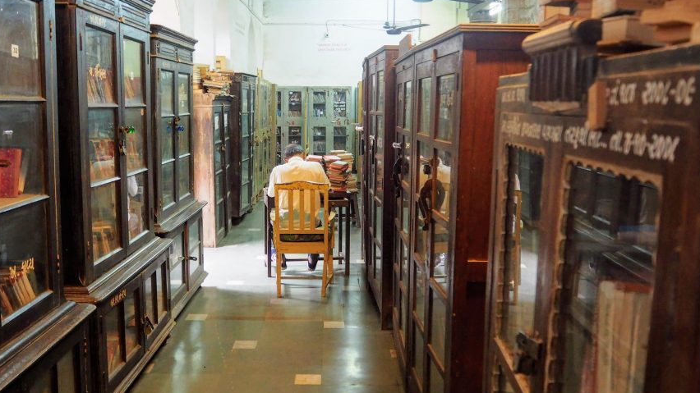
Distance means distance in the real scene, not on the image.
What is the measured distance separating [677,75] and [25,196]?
2.50m

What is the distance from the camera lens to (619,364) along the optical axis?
1.16 meters

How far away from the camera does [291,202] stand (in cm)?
522

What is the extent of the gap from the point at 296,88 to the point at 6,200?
10.9m

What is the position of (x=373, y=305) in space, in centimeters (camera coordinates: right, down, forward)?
(20, 96, 534)

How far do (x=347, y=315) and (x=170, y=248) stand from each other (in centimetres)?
156

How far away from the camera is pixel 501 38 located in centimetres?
223

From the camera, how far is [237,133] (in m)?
8.41

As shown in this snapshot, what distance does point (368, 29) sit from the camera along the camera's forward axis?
1452 cm

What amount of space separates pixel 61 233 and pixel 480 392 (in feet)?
6.78

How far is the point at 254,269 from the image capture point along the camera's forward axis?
6418 mm

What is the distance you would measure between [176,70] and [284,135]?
322 inches

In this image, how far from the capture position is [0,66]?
234cm

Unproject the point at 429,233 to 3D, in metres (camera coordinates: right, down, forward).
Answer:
(0.37, 0.17, 2.84)

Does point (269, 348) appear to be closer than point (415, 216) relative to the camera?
No

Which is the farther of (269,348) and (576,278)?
(269,348)

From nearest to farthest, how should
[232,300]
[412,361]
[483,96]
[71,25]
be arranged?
[483,96] → [71,25] → [412,361] → [232,300]

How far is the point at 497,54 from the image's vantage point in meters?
2.24

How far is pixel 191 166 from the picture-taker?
559cm

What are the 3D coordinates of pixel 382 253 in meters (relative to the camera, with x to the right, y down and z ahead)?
(0.25, 0.43, 4.61)

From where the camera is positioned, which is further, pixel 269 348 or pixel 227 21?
pixel 227 21

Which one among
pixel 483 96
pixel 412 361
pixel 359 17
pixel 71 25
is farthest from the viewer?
pixel 359 17

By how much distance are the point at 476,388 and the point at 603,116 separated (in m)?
1.67
